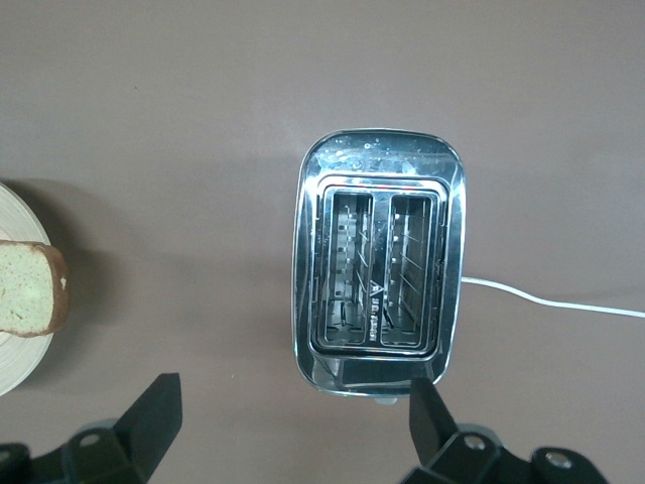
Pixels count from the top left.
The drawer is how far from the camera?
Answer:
Not visible.
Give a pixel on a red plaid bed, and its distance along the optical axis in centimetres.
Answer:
Not in frame.
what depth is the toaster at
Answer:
36 centimeters.
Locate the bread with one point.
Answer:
[29, 288]
